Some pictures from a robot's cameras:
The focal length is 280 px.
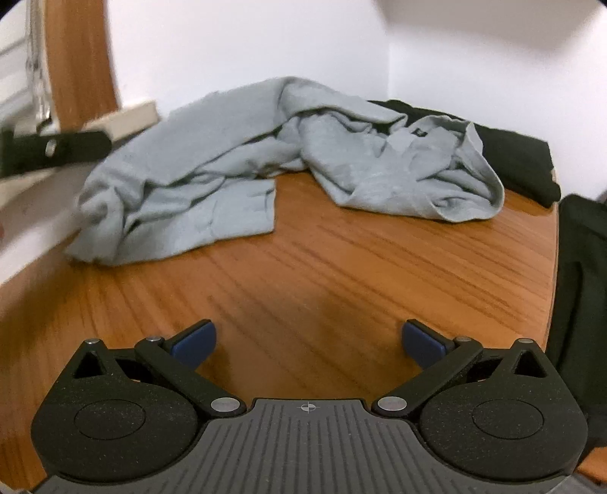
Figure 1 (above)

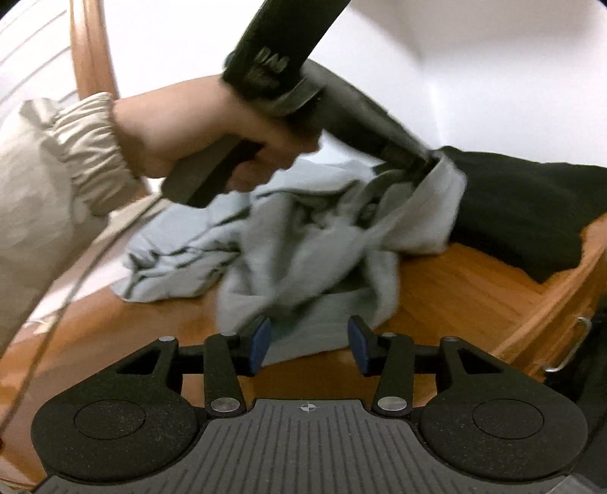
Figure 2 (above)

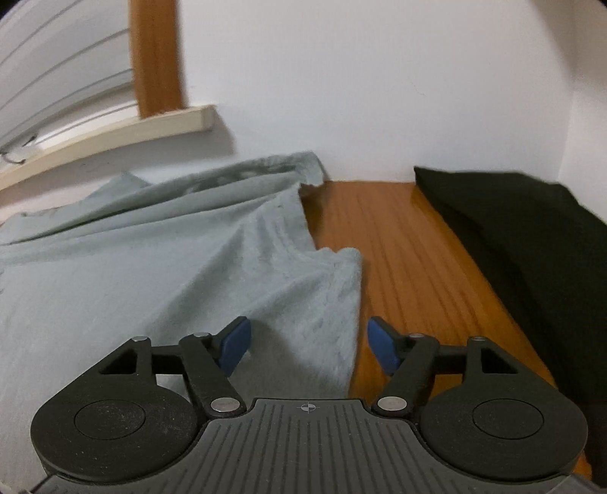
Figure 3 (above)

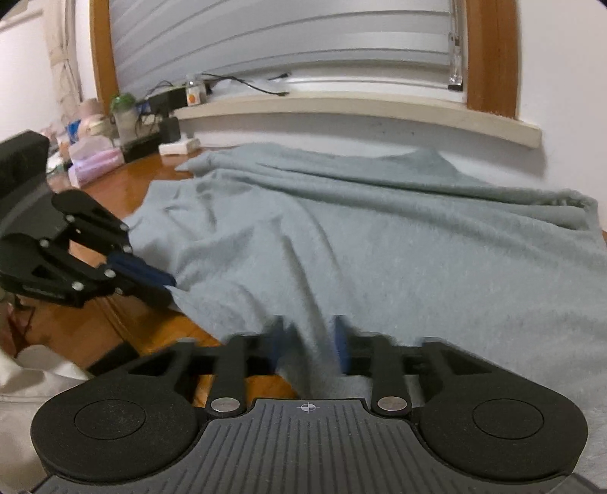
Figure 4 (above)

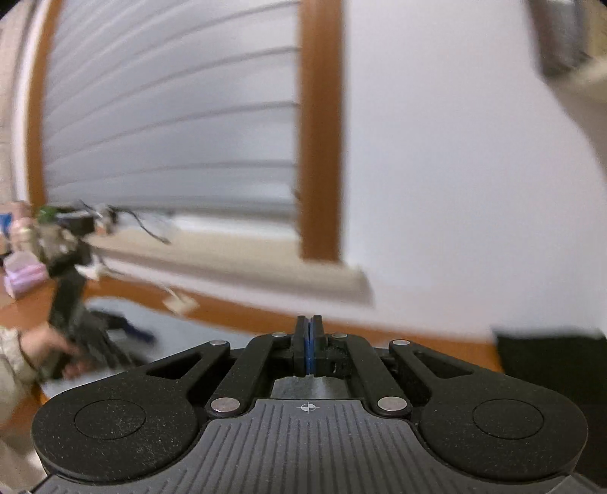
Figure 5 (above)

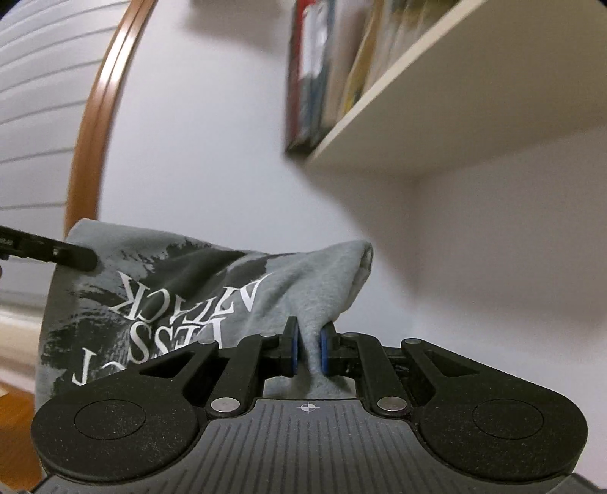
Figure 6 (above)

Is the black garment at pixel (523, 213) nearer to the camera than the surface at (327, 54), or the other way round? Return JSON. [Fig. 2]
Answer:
{"answer": "black garment at pixel (523, 213)"}
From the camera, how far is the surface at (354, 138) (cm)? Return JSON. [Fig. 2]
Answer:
{"answer_cm": 13.9}
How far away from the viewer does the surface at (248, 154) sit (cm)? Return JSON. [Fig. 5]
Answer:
{"answer_cm": 55.2}
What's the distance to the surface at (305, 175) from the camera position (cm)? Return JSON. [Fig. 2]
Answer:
{"answer_cm": 33.1}
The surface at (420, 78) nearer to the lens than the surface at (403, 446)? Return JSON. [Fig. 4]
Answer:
{"answer": false}
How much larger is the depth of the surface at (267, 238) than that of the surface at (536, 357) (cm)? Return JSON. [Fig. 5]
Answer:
{"answer_cm": 28.2}
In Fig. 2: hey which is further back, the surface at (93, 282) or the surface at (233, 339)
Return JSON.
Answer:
{"answer": "surface at (93, 282)"}
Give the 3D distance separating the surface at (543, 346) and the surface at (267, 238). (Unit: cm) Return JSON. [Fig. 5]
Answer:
{"answer_cm": 60.0}
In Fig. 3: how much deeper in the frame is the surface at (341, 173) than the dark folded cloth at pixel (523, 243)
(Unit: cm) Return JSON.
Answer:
{"answer_cm": 16.5}
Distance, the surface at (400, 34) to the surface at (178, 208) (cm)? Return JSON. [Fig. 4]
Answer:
{"answer_cm": 46.1}
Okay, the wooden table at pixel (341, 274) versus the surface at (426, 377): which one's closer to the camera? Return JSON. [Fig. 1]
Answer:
{"answer": "surface at (426, 377)"}
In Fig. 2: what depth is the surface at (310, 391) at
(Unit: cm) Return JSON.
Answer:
{"answer_cm": 15.4}
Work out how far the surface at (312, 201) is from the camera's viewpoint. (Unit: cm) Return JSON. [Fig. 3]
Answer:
{"answer_cm": 32.7}
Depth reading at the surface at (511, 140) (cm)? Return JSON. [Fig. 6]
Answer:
{"answer_cm": 25.2}
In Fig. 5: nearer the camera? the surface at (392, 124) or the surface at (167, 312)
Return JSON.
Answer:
{"answer": "surface at (392, 124)"}
